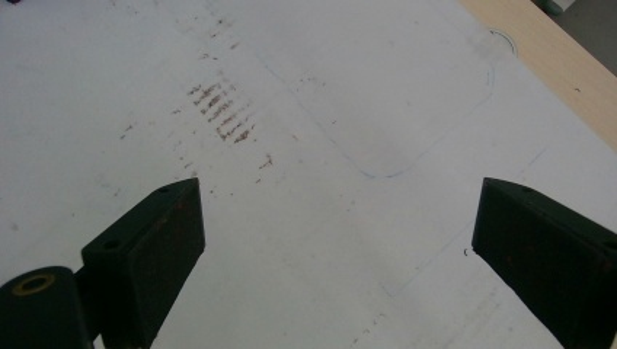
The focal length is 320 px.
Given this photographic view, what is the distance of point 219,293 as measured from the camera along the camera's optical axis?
260mm

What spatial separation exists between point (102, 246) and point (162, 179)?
0.771 ft

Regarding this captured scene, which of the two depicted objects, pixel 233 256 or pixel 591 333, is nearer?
pixel 591 333

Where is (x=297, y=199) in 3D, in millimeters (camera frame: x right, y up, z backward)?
(-9, -23, -279)

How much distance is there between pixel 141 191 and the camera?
277mm

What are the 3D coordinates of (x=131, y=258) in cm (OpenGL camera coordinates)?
(-3.5, -1.6, -6.2)

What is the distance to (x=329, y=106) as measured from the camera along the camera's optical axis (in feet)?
0.98

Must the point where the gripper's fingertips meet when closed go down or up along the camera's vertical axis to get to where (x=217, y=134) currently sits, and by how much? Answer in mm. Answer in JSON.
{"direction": "up", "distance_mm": 43}

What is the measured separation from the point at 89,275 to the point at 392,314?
9.72 inches

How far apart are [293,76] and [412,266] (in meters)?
0.21

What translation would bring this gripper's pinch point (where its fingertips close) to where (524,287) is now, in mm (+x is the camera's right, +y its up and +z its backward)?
(46, -22, 33)

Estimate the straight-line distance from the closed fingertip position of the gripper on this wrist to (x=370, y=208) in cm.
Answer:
17.4

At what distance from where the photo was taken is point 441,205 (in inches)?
11.08

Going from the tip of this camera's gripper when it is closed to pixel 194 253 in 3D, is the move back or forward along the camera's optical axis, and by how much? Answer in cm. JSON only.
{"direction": "back", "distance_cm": 1.9}

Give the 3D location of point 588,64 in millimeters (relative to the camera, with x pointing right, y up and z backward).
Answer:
(300, 117, -336)

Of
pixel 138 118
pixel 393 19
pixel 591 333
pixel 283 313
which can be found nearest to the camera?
pixel 591 333

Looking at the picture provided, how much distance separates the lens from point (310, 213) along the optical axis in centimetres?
27.7

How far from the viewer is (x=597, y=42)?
1.05 m

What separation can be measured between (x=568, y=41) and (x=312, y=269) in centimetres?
36.9

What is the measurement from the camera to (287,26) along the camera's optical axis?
31.9 centimetres

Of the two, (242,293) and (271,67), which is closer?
(242,293)

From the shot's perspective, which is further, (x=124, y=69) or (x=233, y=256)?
(x=124, y=69)

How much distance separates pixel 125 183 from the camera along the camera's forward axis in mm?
278

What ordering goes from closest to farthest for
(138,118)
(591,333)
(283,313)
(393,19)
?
(591,333), (283,313), (138,118), (393,19)

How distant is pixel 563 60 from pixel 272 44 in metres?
0.31

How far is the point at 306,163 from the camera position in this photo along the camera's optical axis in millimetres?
287

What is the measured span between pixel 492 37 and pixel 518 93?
66 millimetres
